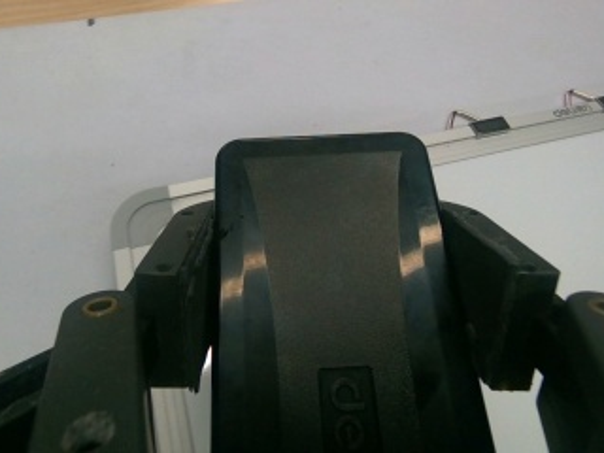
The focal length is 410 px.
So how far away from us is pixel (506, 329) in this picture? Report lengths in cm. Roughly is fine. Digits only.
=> 7
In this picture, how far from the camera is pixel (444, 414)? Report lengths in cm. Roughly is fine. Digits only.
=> 7
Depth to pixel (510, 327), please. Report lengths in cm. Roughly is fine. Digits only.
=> 7
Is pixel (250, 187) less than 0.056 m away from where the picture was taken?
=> nope
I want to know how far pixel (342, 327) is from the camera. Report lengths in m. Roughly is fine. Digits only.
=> 0.08
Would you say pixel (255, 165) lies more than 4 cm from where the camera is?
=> yep
